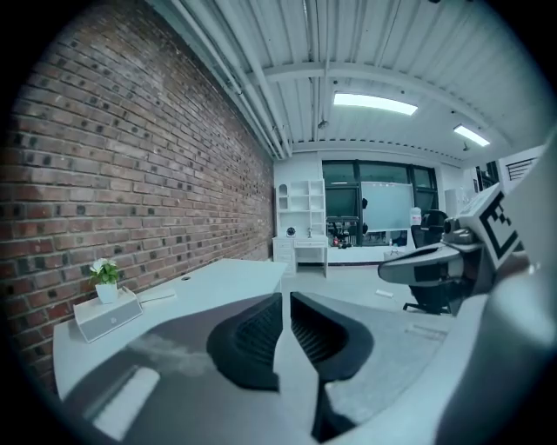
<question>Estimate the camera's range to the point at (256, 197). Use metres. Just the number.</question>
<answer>1.956</answer>
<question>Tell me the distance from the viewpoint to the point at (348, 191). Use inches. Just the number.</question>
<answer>113.7</answer>
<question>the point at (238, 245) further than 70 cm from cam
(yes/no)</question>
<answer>yes</answer>
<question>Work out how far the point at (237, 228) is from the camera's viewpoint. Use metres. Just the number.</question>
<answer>1.417</answer>
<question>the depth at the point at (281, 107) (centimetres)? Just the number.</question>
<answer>165.7</answer>
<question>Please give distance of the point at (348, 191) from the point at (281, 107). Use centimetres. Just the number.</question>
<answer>227.8</answer>
